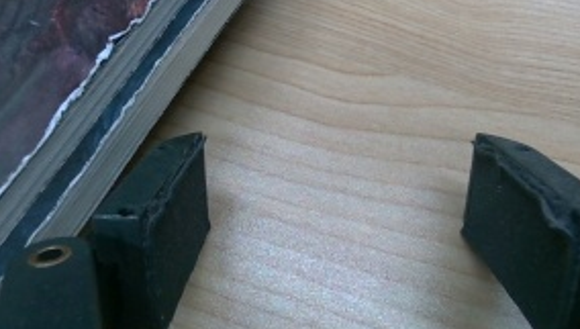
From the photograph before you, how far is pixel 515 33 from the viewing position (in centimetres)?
13.3

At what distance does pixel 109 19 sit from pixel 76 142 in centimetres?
2.7

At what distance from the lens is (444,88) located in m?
0.12

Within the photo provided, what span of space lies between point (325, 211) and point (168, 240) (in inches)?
1.85

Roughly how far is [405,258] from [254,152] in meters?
0.05

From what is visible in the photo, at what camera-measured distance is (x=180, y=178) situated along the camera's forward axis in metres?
0.08

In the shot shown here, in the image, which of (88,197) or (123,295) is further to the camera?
(88,197)

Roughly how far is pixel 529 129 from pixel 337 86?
53 millimetres

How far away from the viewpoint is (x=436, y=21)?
0.446ft

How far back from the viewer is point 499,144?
3.24 inches

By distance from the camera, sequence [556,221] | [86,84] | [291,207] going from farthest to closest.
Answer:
[291,207] → [86,84] → [556,221]

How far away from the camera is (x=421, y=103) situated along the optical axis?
0.401 ft

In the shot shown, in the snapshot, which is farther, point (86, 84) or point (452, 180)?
point (452, 180)

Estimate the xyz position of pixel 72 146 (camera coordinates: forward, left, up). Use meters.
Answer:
(0.085, 0.041, 0.004)

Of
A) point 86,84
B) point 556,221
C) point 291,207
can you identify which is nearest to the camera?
point 556,221

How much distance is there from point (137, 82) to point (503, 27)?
11.0cm

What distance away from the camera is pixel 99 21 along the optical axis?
92 mm

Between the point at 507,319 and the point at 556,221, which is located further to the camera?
the point at 507,319

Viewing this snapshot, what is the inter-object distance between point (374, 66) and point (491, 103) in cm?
3.4

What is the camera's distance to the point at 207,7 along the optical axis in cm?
10.3

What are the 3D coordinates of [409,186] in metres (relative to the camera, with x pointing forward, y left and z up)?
(0.111, -0.030, -0.006)

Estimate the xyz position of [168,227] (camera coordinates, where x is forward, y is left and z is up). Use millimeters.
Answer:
(71, 19, -10)

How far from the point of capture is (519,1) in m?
0.14
